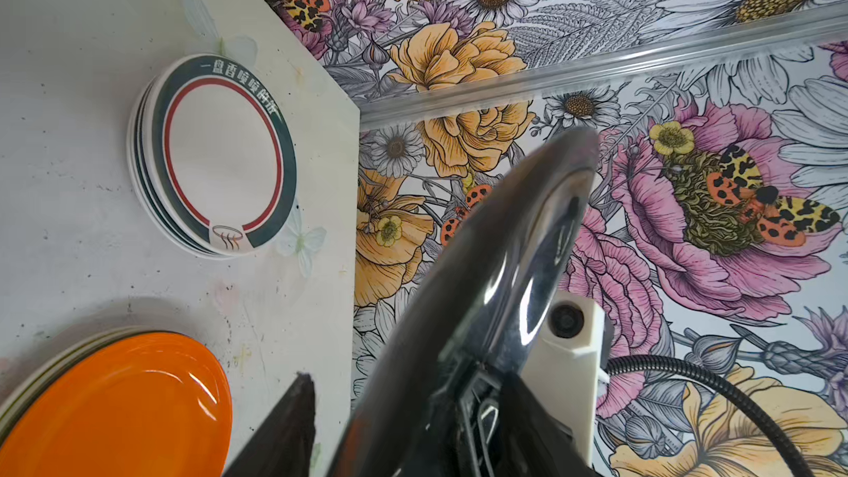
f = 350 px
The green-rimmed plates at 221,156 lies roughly 32 centimeters from the fingertips.
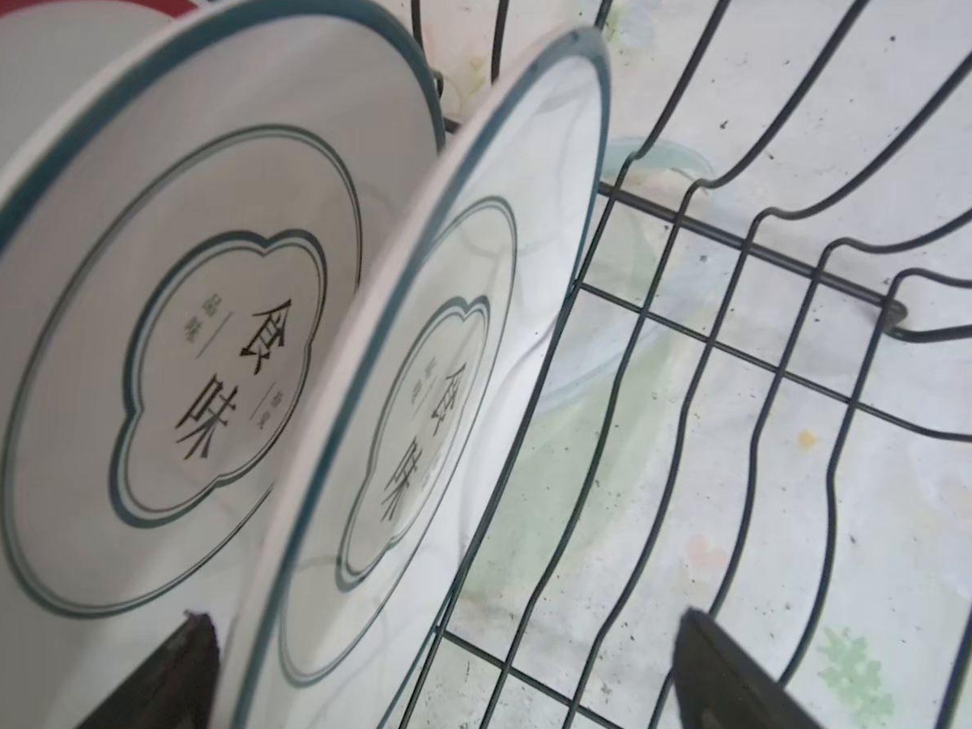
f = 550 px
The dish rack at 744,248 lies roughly 20 centimeters from the fingertips.
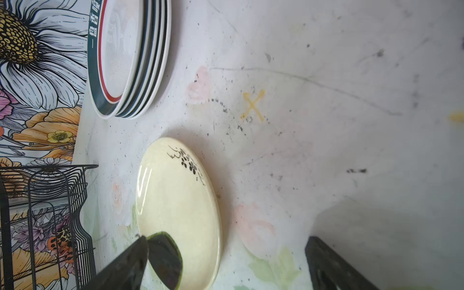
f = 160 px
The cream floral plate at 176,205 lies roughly 11 centimeters from the fingertips.
